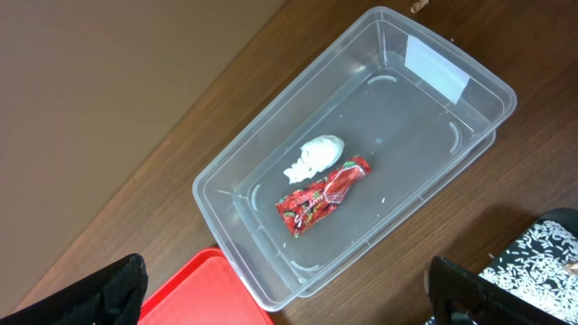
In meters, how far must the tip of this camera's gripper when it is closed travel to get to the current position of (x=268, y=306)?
0.233

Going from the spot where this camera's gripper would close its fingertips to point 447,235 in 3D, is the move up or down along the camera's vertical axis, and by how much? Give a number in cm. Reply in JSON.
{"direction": "down", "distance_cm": 5.1}

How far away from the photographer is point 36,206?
0.472 meters

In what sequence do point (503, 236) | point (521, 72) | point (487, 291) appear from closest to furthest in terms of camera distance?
1. point (487, 291)
2. point (503, 236)
3. point (521, 72)

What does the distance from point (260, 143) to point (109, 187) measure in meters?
0.338

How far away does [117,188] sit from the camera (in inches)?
21.92

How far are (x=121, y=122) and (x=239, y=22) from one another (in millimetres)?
249

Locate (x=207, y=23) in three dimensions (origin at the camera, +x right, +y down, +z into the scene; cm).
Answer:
(-11.9, -20.7, 43.9)

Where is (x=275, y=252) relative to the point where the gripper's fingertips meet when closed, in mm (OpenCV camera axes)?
(-14, 92, 313)

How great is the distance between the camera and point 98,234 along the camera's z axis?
55.4cm

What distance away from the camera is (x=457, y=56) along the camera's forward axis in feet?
0.949

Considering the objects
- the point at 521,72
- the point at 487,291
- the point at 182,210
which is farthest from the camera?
the point at 182,210

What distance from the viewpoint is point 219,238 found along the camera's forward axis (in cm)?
33.5

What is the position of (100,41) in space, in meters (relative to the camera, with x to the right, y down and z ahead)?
(-0.232, -0.149, 0.362)

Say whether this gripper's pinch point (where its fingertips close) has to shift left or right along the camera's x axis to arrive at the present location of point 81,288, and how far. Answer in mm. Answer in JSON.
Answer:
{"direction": "left", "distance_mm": 48}

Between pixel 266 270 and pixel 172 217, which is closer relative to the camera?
pixel 266 270

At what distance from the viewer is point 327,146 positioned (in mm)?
382

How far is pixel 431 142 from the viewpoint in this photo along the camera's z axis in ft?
1.208

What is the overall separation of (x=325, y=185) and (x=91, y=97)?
345mm

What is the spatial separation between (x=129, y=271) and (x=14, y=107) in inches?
15.90

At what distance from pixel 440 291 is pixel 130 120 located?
49.8 cm

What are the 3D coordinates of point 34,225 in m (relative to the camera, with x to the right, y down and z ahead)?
(-0.430, 0.109, 0.495)

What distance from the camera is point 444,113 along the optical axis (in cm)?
37.1

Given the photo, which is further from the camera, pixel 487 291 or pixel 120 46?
pixel 120 46

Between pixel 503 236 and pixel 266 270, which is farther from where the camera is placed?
pixel 266 270

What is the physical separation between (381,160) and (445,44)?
6.02 inches

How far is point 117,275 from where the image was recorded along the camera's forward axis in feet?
0.261
